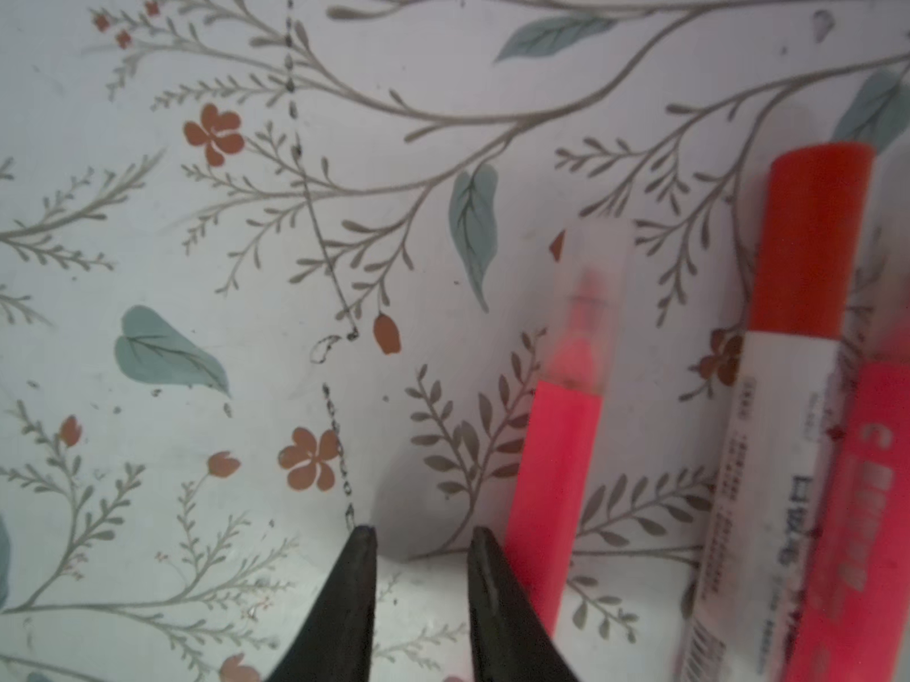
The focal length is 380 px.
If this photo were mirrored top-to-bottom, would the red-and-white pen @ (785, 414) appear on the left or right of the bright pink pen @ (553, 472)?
right
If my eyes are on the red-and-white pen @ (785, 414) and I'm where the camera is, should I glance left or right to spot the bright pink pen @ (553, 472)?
left
